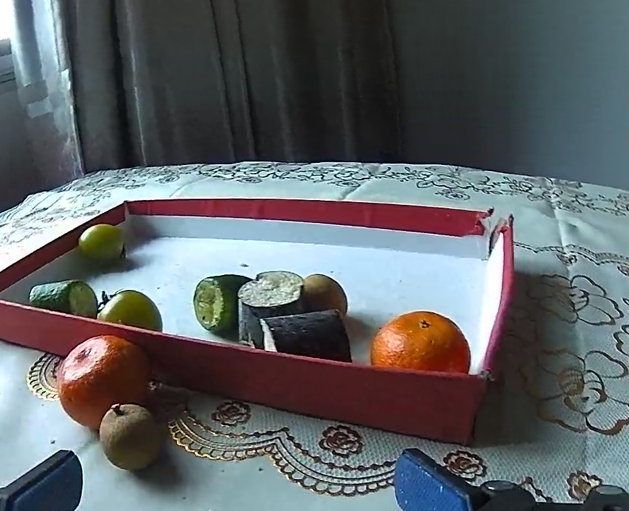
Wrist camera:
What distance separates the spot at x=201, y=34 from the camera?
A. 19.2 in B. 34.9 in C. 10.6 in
B. 34.9 in

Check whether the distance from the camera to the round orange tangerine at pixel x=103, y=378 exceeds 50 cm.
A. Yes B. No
B. No

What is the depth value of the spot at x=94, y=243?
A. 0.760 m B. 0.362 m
B. 0.362 m

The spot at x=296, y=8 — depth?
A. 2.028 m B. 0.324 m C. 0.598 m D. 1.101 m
D. 1.101 m

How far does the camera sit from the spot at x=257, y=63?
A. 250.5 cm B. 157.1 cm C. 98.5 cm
C. 98.5 cm

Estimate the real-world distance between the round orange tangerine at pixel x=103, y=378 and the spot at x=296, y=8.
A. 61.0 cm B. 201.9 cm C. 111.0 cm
C. 111.0 cm

